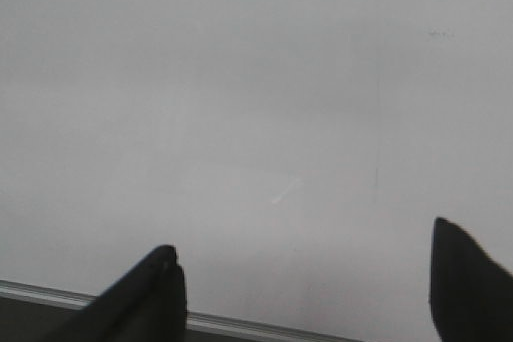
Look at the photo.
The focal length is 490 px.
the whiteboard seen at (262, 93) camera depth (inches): 12.1
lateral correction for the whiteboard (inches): left: 1.1
